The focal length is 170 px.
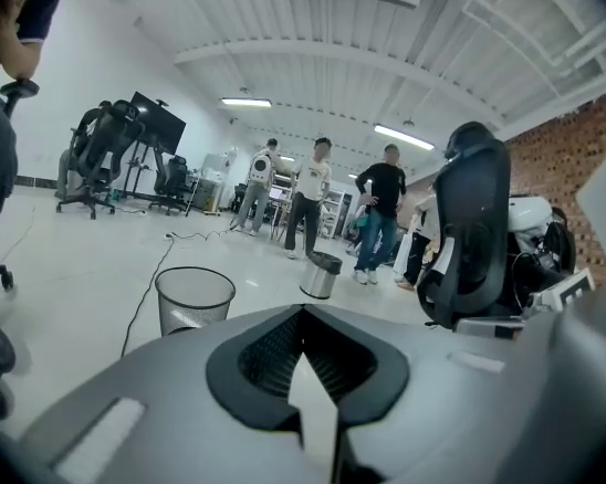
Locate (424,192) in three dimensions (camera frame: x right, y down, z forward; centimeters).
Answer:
(295.1, -115.1, 341.3)

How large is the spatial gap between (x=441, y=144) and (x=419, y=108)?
114.5cm

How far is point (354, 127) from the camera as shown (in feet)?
10.53

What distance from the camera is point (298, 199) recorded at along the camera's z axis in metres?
2.07

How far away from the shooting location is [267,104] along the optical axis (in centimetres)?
257.1

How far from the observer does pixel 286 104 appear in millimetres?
3017

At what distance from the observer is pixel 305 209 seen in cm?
209.2

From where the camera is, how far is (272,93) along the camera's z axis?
8.869 feet

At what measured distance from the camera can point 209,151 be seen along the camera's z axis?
3803 millimetres

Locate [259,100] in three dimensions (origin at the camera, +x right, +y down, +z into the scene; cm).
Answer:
(-85.1, -268.5, 248.4)

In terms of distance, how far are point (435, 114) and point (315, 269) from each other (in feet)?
10.64

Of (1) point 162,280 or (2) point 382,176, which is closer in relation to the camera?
(1) point 162,280

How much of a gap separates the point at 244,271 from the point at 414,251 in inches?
85.53

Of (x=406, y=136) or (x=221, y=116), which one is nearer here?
(x=406, y=136)

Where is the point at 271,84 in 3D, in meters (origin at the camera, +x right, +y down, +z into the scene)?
(-0.639, -3.074, 2.439)

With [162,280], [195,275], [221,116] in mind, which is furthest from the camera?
[221,116]

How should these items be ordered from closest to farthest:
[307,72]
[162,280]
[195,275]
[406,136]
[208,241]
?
[162,280]
[195,275]
[208,241]
[307,72]
[406,136]

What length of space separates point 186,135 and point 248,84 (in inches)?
70.65

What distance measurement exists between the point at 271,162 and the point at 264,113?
2356mm

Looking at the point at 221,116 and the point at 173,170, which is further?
the point at 221,116

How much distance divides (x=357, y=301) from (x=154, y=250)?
5.392 feet

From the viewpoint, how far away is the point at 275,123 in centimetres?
395.4

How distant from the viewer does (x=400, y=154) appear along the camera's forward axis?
11.725ft
